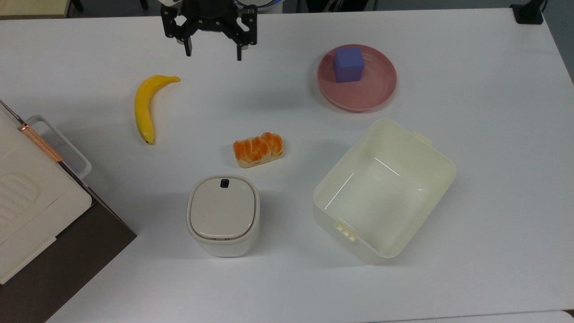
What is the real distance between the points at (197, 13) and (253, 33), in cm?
9.8
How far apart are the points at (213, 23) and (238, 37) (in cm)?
4.6
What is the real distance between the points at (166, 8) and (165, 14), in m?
0.01
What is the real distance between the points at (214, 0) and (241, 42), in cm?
11.0
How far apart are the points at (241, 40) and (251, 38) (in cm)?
1.8
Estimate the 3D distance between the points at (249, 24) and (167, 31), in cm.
13.1
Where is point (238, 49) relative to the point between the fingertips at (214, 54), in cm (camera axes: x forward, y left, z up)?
-2.8, -4.6, 0.0
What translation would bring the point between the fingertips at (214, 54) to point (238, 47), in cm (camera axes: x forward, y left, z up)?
-3.3, -4.6, 0.2
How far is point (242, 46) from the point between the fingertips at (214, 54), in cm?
5.9
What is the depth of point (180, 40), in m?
0.64
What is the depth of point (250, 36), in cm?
62.3
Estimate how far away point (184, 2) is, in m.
0.55
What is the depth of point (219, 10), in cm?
55.3
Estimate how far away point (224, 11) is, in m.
0.56
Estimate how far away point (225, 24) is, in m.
0.60
